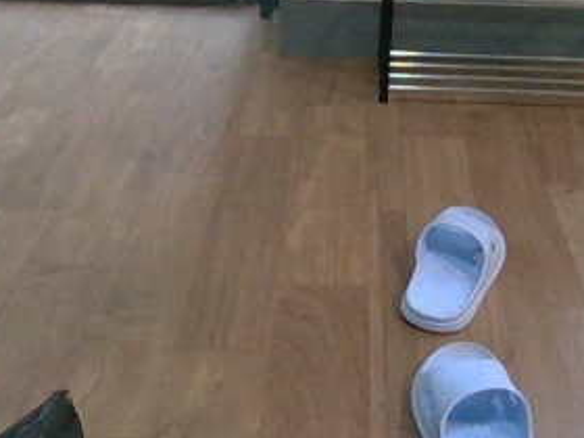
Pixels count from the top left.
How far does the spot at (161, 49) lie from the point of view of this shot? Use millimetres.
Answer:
about 1729 mm
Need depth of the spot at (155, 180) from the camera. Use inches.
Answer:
about 48.2 in
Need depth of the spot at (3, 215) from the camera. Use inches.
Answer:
about 45.1 in
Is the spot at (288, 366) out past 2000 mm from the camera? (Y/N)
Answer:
N
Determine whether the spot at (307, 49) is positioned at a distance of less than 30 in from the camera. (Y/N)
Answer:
N
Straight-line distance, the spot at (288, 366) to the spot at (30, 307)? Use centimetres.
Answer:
about 31.3 cm
